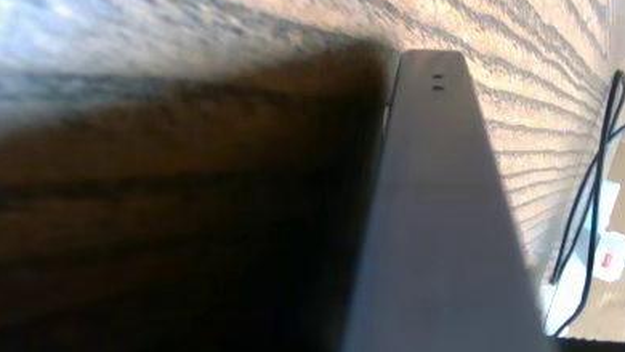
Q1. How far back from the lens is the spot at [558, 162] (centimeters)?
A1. approximately 25.0 cm

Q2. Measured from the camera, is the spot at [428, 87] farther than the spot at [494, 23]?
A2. no

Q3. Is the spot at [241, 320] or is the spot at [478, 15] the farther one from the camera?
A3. the spot at [478, 15]

